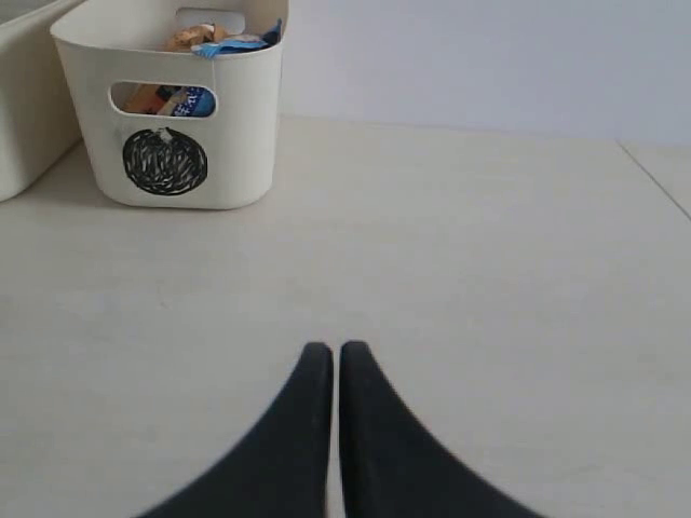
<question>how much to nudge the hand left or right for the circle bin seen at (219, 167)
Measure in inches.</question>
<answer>Probably 3.9 inches left.</answer>
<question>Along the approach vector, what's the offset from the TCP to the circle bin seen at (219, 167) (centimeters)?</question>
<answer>Something like 33.6 centimeters.</answer>
